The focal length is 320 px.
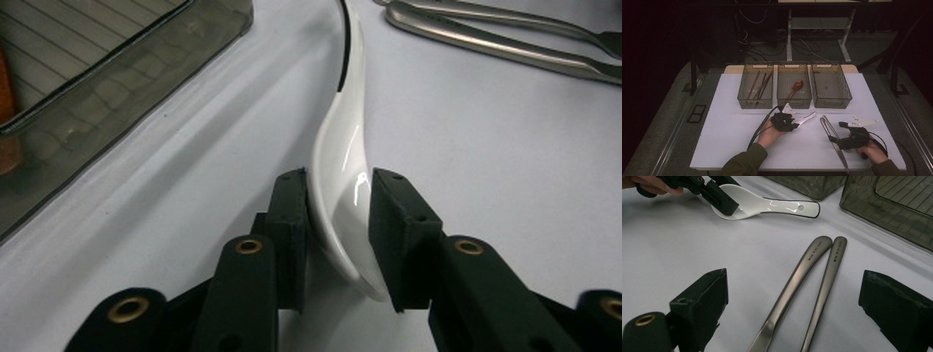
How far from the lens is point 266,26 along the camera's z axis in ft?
0.52

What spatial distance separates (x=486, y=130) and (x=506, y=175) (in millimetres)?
23

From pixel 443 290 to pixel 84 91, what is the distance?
0.369ft

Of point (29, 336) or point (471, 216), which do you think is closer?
point (29, 336)

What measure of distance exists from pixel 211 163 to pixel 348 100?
0.186 feet

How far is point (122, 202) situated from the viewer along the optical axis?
111mm

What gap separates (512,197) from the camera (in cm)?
12.9

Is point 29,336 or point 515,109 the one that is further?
point 515,109

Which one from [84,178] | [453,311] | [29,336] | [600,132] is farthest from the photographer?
[600,132]

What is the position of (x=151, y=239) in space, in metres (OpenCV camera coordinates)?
(-0.054, 0.022, 0.107)

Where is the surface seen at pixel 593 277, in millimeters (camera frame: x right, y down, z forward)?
(104, 38, 117)

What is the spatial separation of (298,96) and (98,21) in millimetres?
100

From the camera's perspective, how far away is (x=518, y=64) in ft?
0.54

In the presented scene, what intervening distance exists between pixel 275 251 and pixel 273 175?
60 millimetres

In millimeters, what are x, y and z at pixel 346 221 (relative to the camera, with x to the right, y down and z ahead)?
(11, 15, 101)

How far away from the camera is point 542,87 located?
15.9 centimetres

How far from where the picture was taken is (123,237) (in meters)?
0.11

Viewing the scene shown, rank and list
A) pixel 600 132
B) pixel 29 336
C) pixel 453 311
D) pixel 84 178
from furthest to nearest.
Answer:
pixel 600 132 → pixel 84 178 → pixel 29 336 → pixel 453 311

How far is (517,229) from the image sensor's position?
12.2 cm

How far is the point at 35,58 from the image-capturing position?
0.13 meters

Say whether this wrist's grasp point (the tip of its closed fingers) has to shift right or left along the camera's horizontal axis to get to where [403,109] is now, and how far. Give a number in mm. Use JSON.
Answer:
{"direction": "right", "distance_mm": 32}

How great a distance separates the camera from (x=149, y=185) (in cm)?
11.5

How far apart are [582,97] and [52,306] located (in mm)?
237

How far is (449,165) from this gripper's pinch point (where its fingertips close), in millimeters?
53

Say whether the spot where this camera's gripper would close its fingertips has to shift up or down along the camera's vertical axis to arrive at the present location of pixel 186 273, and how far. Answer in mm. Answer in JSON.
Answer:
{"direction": "down", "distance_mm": 24}

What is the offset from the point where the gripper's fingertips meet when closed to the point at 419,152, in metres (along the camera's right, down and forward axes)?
(0.036, -0.017, 0.020)

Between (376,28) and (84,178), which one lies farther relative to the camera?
(376,28)
